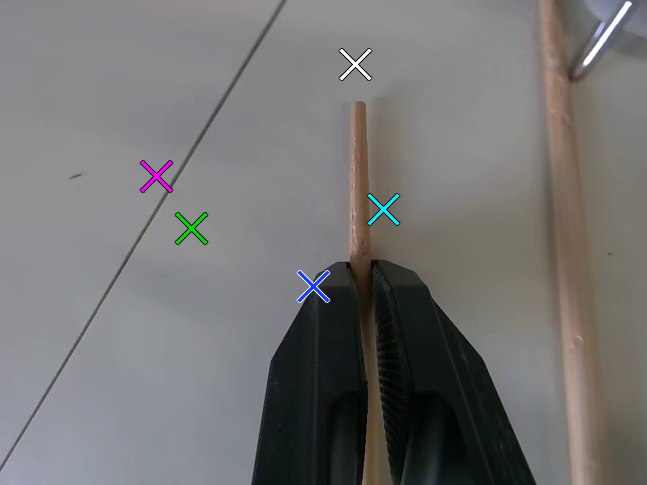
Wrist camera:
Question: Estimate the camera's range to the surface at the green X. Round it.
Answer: That's 12 cm.

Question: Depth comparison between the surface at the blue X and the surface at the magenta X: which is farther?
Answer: It's the surface at the magenta X.

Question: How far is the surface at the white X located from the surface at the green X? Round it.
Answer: Somewhere around 7 cm.

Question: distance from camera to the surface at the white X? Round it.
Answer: The depth is 12 cm.

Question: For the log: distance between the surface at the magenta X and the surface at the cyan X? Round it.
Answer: They're about 7 cm apart.

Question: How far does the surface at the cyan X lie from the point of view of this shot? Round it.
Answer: I'd estimate 11 cm.

